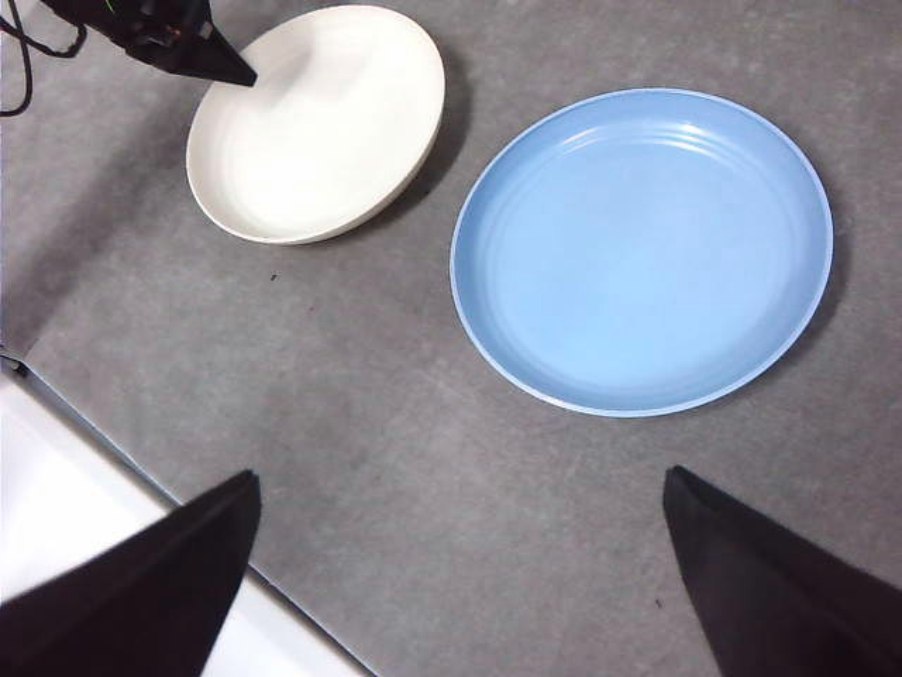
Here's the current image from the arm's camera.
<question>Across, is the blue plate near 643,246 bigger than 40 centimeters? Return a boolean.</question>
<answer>false</answer>
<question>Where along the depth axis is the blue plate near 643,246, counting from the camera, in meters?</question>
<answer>It's about 0.366 meters away.</answer>
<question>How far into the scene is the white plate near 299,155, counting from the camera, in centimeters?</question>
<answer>About 47.2 centimeters from the camera.</answer>
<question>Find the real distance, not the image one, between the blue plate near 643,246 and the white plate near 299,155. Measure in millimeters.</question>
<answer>I'd say 261 millimeters.</answer>
